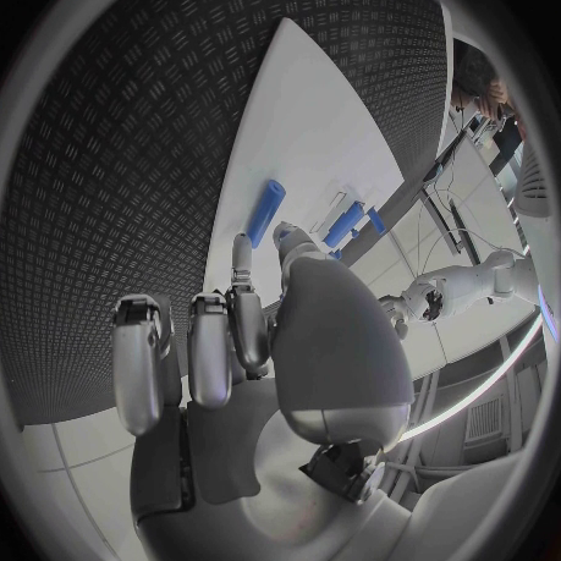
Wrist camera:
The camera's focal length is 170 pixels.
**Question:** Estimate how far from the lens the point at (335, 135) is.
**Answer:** about 0.105 m

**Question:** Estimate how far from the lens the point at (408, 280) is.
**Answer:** about 1.273 m

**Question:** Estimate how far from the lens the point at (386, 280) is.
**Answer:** about 1.400 m

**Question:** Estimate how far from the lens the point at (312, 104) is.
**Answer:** about 0.076 m

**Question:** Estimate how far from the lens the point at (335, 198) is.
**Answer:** about 0.157 m

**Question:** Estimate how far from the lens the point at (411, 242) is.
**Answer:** about 1.235 m

